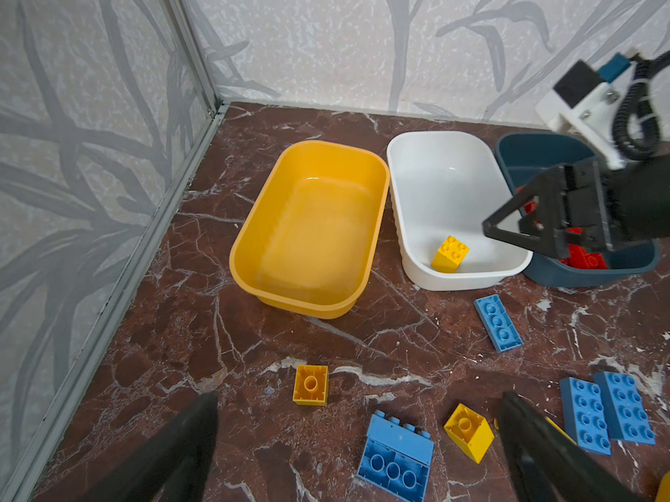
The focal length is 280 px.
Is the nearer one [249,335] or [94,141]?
[249,335]

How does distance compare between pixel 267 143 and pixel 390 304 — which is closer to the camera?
pixel 390 304

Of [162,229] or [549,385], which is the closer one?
[549,385]

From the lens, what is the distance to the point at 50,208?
0.359 metres

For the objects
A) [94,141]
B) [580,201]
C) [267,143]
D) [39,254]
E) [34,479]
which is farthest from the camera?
[267,143]

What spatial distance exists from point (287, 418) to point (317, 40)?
576mm

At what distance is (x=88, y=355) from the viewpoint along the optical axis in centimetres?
38.5

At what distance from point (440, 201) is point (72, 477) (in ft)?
1.748

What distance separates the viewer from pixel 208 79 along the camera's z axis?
594mm

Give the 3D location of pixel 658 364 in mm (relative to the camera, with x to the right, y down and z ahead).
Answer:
(404, 132, 319)

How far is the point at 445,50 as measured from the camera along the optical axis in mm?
505

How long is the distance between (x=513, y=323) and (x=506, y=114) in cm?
45.6

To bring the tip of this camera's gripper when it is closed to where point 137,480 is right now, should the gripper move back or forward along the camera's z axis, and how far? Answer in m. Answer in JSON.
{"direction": "back", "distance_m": 0.028}

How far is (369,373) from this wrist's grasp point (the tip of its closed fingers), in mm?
252

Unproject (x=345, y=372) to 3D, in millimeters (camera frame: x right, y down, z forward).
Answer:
(14, 133, 330)

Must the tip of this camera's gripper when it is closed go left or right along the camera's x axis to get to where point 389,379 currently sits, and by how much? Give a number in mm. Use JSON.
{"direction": "right", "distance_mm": 58}

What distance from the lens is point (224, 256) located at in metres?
0.414

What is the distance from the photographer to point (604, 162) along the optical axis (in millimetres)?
204

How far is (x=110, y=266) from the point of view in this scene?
1.448 feet

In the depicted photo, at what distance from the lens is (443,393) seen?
31.5 centimetres

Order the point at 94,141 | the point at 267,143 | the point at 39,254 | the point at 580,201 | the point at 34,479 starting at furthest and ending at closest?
the point at 267,143 > the point at 94,141 > the point at 39,254 > the point at 34,479 > the point at 580,201

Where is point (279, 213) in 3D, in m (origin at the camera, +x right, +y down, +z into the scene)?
(-0.081, -0.052, 0.429)

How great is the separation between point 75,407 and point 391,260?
395mm

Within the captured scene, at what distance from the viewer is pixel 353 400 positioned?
315 millimetres

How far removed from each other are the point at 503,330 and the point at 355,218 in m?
0.245

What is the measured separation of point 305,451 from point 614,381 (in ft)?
1.141

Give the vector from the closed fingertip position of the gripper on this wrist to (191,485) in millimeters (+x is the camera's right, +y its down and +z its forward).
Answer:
(-48, 13, -9)
